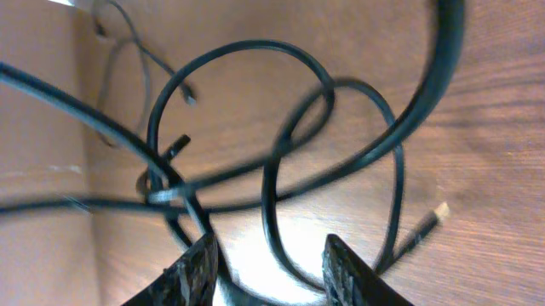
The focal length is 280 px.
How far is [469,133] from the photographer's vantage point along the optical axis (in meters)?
0.174

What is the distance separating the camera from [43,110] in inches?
25.40

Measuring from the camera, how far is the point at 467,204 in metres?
0.178

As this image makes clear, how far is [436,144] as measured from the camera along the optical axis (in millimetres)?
187

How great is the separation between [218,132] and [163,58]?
0.168 meters

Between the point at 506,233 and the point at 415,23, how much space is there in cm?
14.7

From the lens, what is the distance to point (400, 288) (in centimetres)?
20.9

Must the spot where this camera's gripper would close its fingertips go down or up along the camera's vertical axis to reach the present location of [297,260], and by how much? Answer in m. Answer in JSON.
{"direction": "down", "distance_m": 0.072}

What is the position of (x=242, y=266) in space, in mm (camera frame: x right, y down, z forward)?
(-33, 136, 326)

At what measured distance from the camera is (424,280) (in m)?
0.197

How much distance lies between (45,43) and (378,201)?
2.712 ft

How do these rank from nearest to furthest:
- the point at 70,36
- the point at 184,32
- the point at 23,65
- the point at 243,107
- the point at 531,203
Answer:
the point at 531,203 → the point at 243,107 → the point at 184,32 → the point at 23,65 → the point at 70,36

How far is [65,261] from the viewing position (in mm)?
648

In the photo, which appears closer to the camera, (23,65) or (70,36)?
(23,65)

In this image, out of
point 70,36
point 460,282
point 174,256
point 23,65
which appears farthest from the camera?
point 70,36

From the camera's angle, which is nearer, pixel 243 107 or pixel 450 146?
pixel 450 146

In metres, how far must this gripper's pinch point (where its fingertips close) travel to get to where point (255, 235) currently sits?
0.221

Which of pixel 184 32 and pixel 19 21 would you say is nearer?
pixel 184 32

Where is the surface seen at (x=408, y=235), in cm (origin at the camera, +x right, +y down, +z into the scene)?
(10.2, 6.2, 20.3)

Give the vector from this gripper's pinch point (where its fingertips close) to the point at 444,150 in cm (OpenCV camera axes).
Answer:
(11.7, -3.5, 9.0)

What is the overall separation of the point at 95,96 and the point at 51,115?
14.9 centimetres

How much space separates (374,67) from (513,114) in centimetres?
9.1

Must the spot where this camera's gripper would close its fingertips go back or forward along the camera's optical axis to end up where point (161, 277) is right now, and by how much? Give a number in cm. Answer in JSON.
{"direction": "back", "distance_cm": 3.1}

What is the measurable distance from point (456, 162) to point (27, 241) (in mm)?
802

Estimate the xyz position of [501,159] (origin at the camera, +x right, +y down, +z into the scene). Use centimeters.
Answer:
(13.9, 0.5, 16.5)

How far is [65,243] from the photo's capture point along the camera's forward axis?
0.652m

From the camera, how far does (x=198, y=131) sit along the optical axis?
36.5 centimetres
